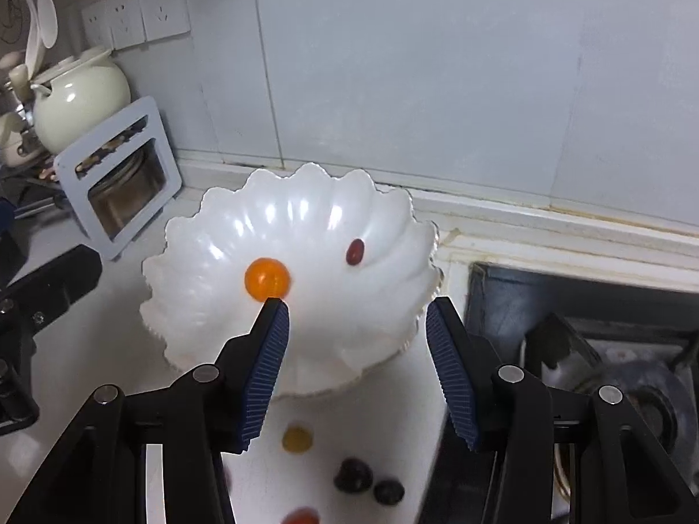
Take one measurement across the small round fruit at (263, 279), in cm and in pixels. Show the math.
Physical size ≈ 4.4 cm
Opposite edges: (244, 283), (289, 274)
Size in the image = √((289 − 244)² + (283 − 274)²) = 46 px
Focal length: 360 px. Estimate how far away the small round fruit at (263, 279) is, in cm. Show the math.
Depth = focal length × physical size ÷ size in the image = 360 × 4.4 ÷ 46 = 34.4 cm
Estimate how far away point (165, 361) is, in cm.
29.4
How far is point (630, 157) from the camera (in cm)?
29.9
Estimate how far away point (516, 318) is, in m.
0.31
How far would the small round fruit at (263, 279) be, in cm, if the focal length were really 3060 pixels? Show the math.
Depth = focal length × physical size ÷ size in the image = 3060 × 4.4 ÷ 46 = 292.7 cm
